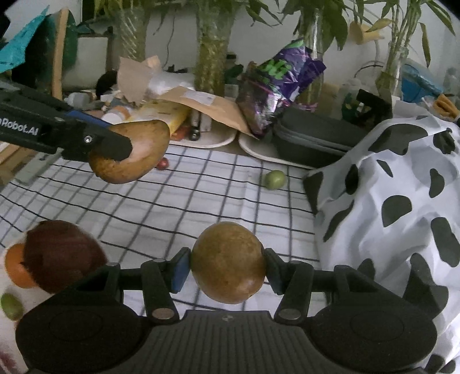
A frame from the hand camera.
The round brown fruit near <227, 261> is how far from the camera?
0.122 m

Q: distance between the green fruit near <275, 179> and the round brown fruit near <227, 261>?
0.214 m

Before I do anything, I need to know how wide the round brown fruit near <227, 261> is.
0.048 m

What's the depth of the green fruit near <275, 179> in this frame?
0.313 m

